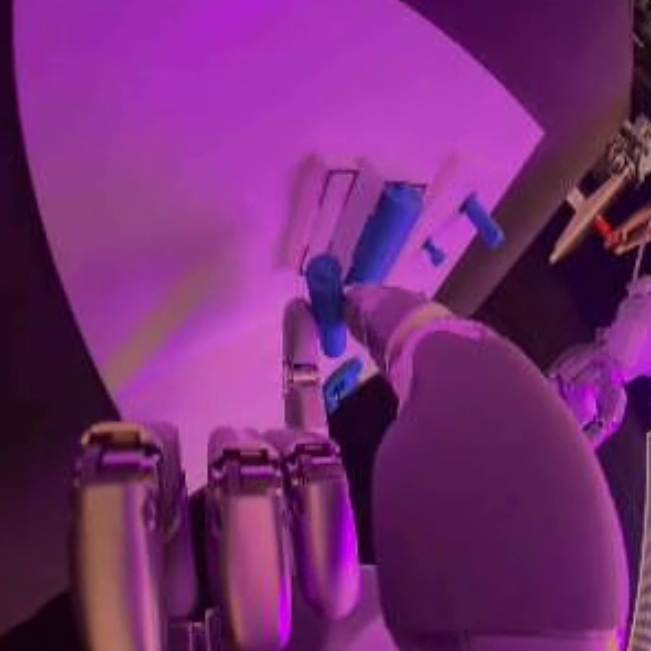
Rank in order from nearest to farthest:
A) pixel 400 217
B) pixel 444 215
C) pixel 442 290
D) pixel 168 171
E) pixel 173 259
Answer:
pixel 168 171
pixel 173 259
pixel 400 217
pixel 444 215
pixel 442 290

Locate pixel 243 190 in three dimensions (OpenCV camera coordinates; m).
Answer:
(-0.037, -0.049, 0.129)

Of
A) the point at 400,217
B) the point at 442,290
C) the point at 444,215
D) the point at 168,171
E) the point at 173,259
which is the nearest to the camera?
the point at 168,171

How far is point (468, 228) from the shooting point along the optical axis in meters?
0.312

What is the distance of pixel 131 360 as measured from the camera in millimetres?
143

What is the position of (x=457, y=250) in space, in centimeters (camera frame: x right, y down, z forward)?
(15.9, -7.8, 34.1)

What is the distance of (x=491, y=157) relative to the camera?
9.05 inches

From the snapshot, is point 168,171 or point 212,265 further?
point 212,265

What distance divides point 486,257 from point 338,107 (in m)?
0.428

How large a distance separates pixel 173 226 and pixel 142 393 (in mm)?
94

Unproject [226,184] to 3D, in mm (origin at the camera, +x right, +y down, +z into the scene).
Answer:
(-42, -49, 121)

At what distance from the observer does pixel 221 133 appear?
0.346ft

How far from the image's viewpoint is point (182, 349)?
16.7 cm

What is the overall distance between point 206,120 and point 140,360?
10.6 centimetres

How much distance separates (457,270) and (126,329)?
0.405 metres

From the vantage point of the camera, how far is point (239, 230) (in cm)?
14.2

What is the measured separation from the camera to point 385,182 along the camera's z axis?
15.1cm

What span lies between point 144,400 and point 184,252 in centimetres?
8.9

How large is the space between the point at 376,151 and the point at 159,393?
0.175 m

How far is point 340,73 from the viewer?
11.6 cm

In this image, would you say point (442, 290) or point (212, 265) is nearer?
point (212, 265)

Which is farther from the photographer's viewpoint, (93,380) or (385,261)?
(385,261)

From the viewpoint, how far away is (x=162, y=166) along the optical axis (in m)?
0.098
